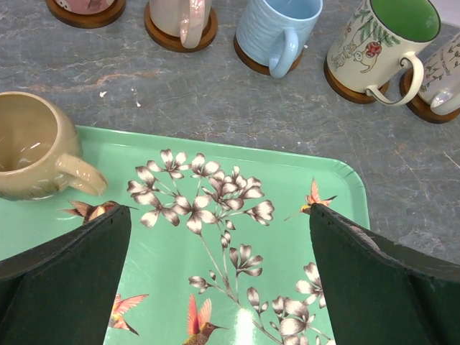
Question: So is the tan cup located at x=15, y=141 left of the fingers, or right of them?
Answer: Left.

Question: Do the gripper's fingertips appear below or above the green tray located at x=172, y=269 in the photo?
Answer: Above.

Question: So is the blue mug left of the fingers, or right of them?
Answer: Right.

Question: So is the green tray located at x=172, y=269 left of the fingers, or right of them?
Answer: Left.

